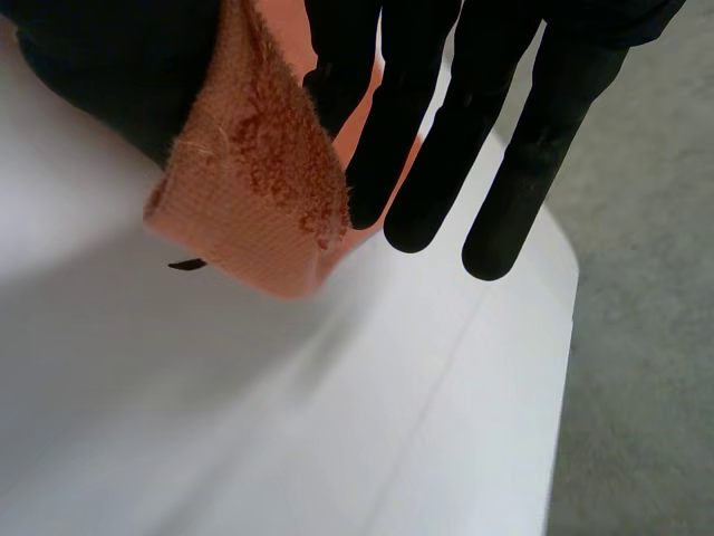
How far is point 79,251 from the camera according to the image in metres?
0.173

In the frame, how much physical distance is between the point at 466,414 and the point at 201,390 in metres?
0.183

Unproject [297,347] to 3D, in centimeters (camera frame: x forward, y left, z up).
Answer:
(22.4, 2.8, -4.2)

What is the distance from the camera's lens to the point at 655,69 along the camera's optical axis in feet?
1.650

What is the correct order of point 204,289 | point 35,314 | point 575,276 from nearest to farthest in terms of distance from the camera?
point 35,314 → point 204,289 → point 575,276

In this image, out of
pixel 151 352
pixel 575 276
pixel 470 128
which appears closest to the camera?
pixel 470 128

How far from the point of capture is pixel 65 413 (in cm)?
14.7

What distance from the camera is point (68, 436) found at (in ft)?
0.475

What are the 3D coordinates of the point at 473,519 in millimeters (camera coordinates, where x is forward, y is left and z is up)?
(253, -70, -148)

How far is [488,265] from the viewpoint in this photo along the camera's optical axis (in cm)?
11.8

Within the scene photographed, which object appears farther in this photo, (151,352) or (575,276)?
(575,276)

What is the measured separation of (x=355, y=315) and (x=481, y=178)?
304mm

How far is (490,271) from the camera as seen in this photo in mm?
119

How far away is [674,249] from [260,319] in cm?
59.6

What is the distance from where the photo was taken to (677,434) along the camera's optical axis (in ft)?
2.269

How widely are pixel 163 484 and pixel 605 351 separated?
2.329ft

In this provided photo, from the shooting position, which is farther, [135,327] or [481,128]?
[135,327]

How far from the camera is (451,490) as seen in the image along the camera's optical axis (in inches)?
9.89

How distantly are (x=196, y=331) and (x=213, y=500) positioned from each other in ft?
0.222

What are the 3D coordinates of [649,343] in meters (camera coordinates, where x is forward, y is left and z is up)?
(0.649, -0.442, -0.118)

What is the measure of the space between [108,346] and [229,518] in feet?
0.262

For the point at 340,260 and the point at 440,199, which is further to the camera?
the point at 340,260

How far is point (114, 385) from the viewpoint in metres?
0.161
